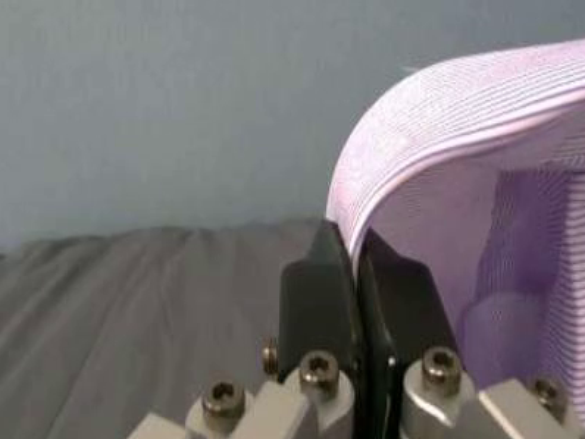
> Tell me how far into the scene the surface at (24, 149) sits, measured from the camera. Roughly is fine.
58cm
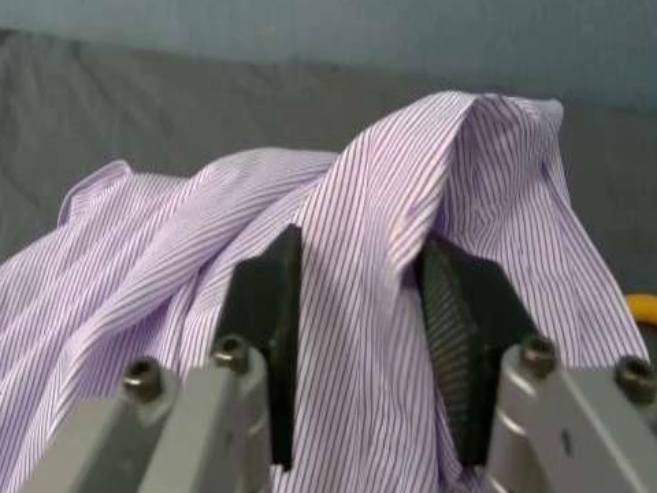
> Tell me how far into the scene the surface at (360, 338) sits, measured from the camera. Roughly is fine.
14cm
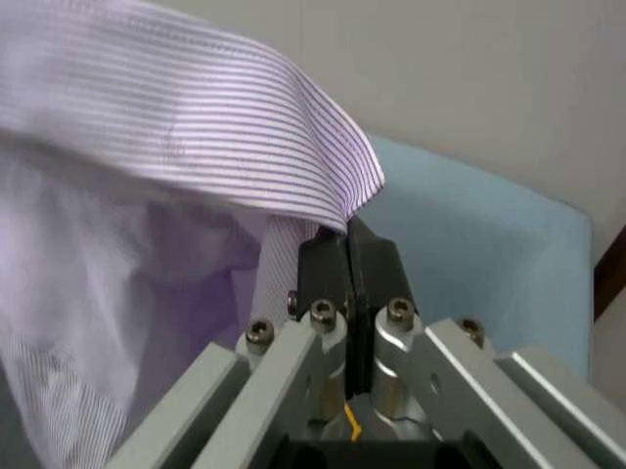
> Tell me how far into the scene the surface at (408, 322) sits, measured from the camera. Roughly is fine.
9cm
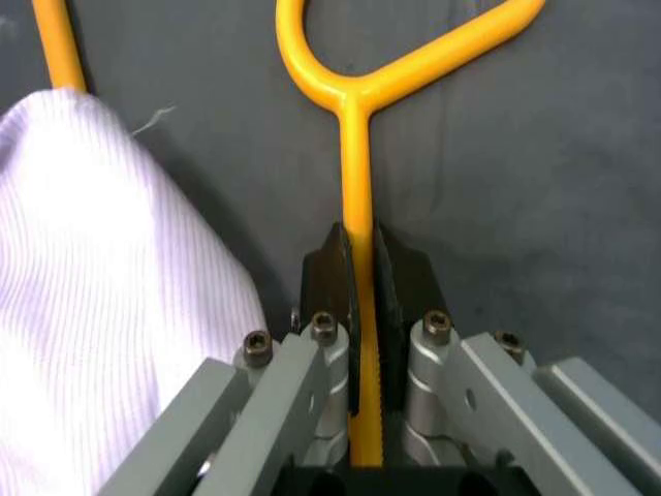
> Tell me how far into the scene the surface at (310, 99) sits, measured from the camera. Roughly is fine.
15cm
